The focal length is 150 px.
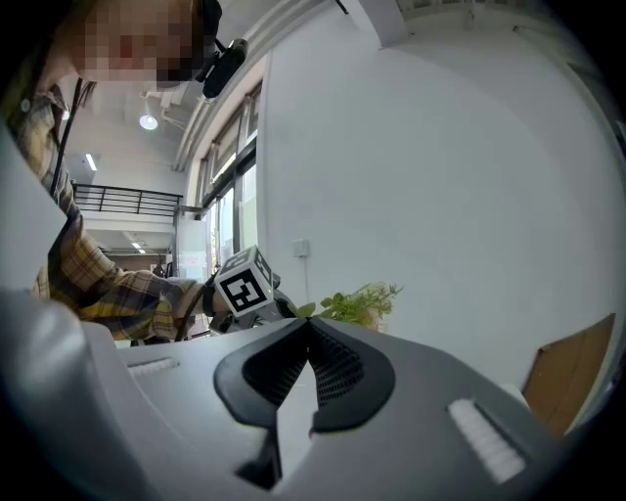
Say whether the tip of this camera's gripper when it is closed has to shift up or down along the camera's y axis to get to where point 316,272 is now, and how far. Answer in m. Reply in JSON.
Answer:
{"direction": "down", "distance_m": 0.068}

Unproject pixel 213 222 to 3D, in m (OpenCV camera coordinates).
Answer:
(-2.108, -0.553, 2.862)

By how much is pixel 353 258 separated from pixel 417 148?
0.521 metres

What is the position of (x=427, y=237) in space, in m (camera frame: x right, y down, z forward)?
(0.409, -0.038, 0.437)

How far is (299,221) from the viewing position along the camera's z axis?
2.587 ft

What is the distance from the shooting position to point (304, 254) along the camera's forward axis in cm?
75.1

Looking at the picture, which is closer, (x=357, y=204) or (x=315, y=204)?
(x=357, y=204)

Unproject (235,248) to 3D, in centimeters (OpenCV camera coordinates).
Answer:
(-99.6, 0.0, 182.9)

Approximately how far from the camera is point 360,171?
58.5 centimetres

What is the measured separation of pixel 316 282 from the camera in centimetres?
72.0

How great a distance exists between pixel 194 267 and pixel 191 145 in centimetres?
362.2

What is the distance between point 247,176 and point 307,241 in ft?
5.660

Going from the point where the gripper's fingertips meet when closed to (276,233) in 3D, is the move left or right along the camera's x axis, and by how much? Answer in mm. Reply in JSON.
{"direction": "left", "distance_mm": 206}

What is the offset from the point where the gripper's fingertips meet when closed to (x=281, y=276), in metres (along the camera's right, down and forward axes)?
(-0.170, 0.118, 0.762)

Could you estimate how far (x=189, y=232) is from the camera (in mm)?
2571

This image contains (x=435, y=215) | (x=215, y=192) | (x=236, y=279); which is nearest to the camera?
(x=236, y=279)

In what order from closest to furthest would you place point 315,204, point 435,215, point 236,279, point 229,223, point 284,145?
1. point 236,279
2. point 435,215
3. point 315,204
4. point 284,145
5. point 229,223

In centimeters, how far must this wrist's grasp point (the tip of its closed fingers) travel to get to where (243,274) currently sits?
12.1

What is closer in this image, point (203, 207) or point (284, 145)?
point (284, 145)

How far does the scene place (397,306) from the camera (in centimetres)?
49.6

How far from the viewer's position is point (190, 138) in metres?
2.849

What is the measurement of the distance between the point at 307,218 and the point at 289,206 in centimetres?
16.2

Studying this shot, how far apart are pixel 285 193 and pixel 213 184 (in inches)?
94.16

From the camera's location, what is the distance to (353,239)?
2.003 ft

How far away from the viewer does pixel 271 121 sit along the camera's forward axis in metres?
0.987

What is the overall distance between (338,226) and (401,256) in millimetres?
291

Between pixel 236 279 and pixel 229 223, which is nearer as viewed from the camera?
pixel 236 279
